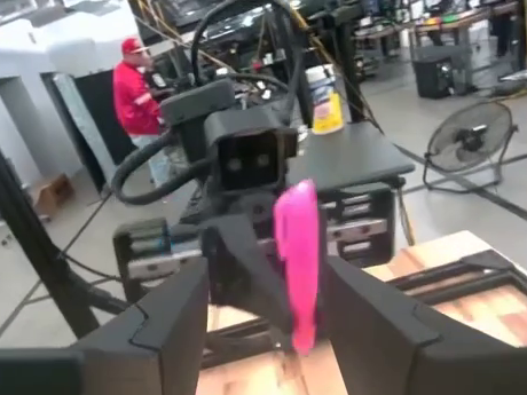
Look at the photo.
Q: How far do the fingertips need to slide left or right to match up with the pink marker at (297, 205) in millimetres? Positive means right.
A: 15
Q: Estimate the camera's range to the pink marker at (297, 205). Answer in millimetres.
A: 143
Q: How much higher or lower than the tool line is the pink marker at (297, 205), as seen by the wrist camera in millimetres? Use signs: + is down.
A: -6
